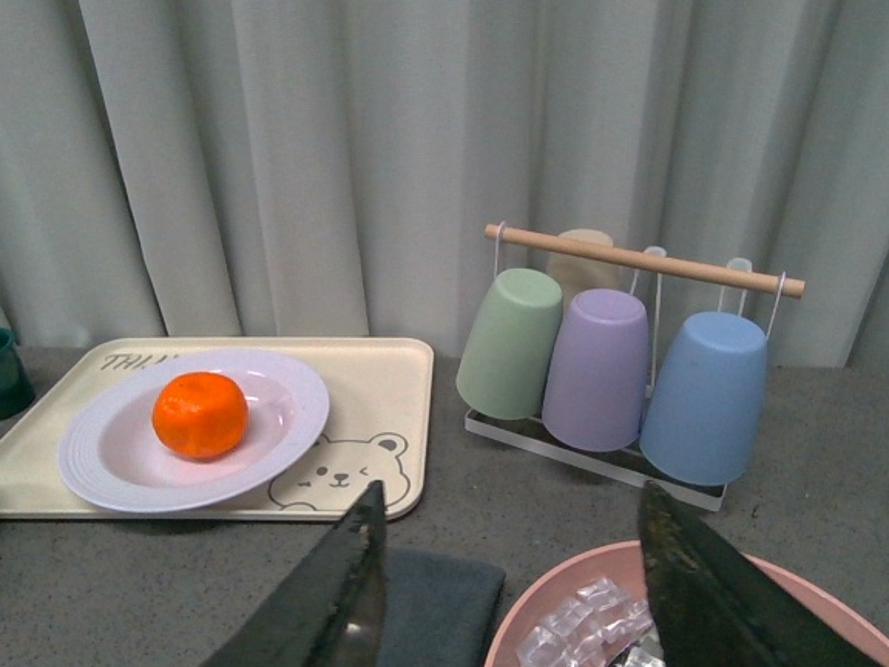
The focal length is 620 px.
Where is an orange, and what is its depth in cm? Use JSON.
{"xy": [199, 416], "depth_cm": 50.7}
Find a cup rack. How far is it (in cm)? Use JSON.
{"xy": [625, 465], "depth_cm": 50.9}
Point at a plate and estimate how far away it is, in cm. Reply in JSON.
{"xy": [114, 462], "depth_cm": 51.4}
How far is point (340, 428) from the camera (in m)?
0.580
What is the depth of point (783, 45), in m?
0.519
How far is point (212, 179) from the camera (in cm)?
62.1
